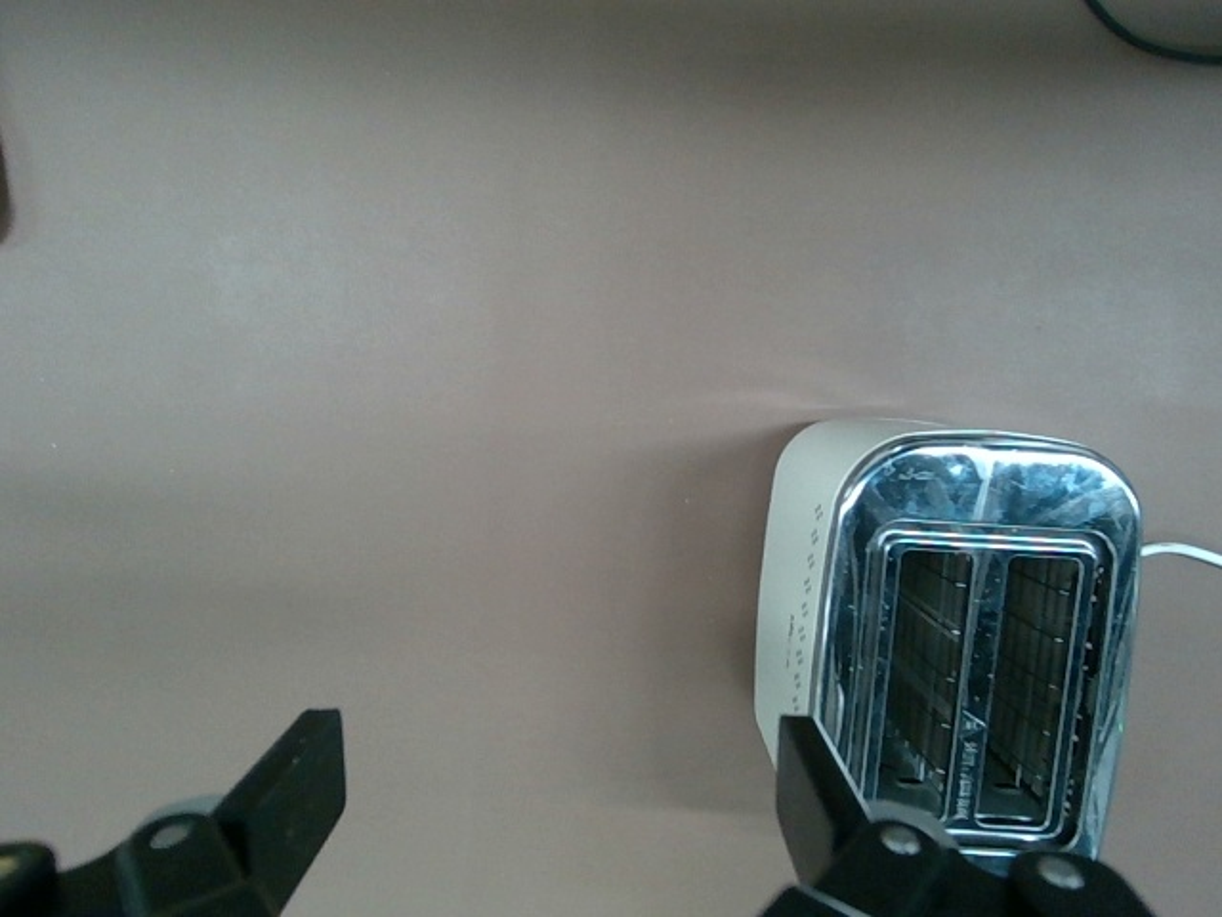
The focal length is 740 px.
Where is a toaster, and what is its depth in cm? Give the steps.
Position in the image: (948, 577)
Opposite edges: (921, 816), (968, 429)
Apparent size = sqrt((968 - 921)^2 + (816 - 429)^2) = 390 px
True size: about 20.1 cm
Depth = focal length * true size / apparent size = 740 * 20.1 / 390 = 38.1 cm
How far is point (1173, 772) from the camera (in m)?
0.547
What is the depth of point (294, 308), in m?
0.523
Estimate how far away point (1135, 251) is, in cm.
50.9
